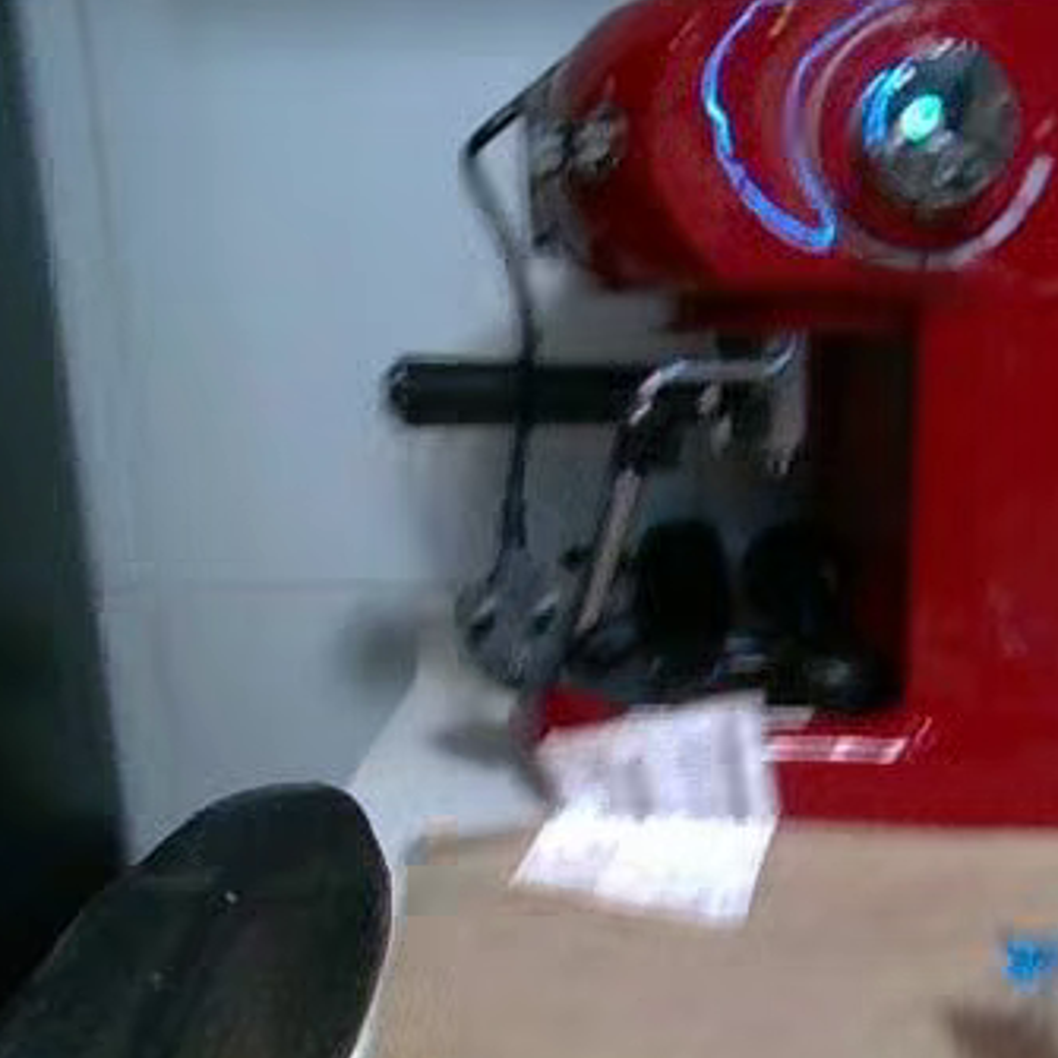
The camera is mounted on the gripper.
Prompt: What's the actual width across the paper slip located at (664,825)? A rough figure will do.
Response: About 3 inches

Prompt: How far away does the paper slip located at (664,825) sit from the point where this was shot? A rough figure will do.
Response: About 17 inches

